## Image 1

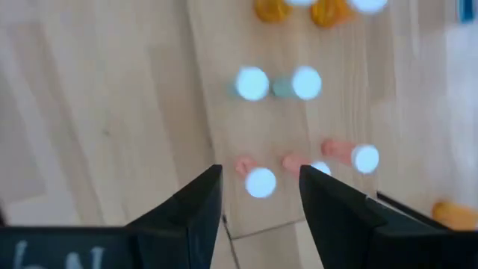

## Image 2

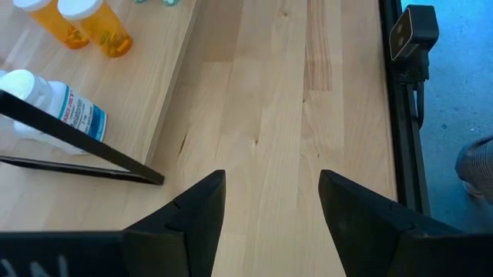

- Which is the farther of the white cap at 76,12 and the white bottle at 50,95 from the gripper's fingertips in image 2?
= white cap
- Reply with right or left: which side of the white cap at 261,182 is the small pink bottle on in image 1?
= right
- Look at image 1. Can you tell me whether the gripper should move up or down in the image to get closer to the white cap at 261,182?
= down
